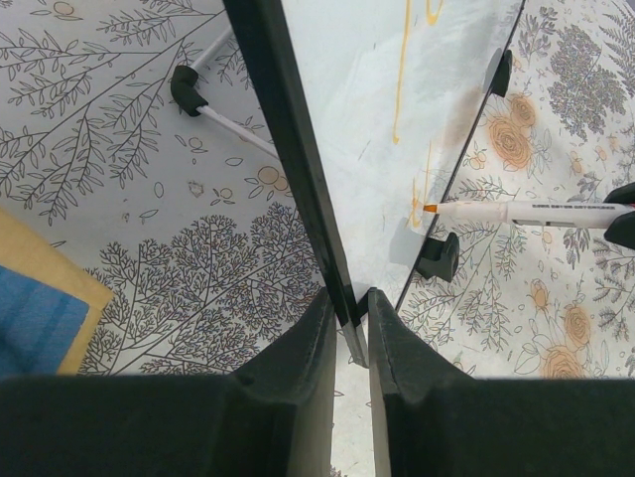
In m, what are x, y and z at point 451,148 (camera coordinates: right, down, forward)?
(0.067, -0.045, 0.207)

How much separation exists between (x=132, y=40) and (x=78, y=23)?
22mm

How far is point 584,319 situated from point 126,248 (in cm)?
29.0

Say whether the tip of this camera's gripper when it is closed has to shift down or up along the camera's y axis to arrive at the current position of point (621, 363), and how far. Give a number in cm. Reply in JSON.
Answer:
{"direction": "down", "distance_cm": 7.0}

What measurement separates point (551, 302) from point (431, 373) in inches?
9.57

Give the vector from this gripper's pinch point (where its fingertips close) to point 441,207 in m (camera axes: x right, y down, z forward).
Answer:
(0.043, -0.034, 0.040)

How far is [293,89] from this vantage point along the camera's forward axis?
62 millimetres

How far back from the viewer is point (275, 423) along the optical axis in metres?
0.046

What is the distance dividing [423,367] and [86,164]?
0.558ft

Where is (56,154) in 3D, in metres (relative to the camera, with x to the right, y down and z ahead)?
(-0.107, -0.034, 0.186)

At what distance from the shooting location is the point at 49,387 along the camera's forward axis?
0.114 feet

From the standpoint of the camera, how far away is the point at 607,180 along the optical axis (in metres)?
0.350

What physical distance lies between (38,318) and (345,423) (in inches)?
5.10

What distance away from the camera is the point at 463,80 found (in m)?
0.178

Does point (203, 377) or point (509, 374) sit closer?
point (203, 377)

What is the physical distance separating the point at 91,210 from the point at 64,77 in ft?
0.206

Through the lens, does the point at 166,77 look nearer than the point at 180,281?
No

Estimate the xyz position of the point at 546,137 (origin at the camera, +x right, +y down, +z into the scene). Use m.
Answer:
(0.187, -0.083, 0.331)

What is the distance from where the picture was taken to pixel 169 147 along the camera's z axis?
0.673 ft

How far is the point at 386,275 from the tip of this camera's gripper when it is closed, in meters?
0.018

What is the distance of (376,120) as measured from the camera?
0.318 feet

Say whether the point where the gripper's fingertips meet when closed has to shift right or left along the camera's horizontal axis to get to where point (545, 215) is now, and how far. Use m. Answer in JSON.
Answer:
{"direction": "right", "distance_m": 0.080}

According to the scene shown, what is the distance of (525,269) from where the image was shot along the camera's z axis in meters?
0.274

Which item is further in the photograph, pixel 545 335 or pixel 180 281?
pixel 545 335

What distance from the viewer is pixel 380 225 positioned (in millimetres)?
129

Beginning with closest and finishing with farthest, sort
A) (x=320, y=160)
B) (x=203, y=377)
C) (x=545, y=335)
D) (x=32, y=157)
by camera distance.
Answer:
(x=203, y=377) < (x=320, y=160) < (x=32, y=157) < (x=545, y=335)

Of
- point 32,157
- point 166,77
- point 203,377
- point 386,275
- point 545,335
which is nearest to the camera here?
point 203,377
